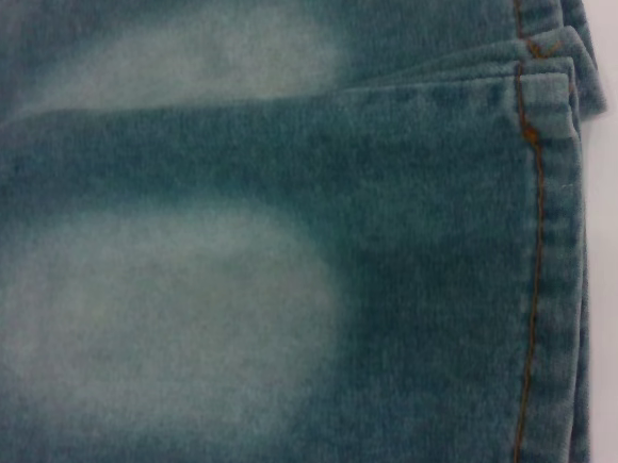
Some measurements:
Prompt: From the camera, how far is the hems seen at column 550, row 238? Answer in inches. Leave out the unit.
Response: 8.6

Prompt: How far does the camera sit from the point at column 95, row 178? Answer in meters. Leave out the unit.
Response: 0.289

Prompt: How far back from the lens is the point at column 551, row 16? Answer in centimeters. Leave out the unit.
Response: 24.2

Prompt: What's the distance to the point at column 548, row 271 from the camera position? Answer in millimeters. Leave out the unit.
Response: 215

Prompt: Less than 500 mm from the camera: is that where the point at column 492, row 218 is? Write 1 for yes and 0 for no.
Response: 1

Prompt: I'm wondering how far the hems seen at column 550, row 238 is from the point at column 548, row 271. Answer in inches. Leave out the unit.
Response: 0.4

